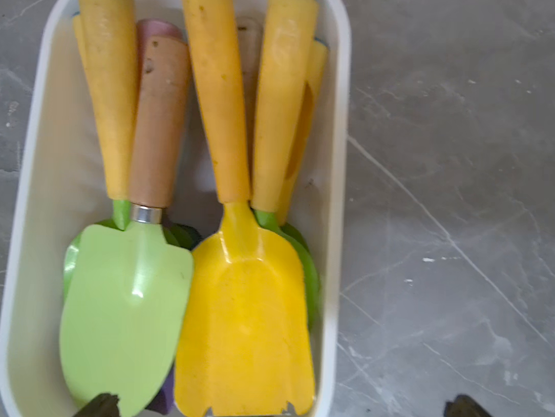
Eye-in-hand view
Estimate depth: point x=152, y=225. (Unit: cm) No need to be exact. 19 centimetres
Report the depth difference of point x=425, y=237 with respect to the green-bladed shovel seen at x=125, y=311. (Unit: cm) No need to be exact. 4 centimetres
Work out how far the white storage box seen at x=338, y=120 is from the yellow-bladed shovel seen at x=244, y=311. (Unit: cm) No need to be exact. 10 centimetres
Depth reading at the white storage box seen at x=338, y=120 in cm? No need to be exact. 17 centimetres
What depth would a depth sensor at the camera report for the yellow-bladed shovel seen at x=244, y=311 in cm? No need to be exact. 18 centimetres
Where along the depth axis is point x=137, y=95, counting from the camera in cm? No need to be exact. 19 centimetres
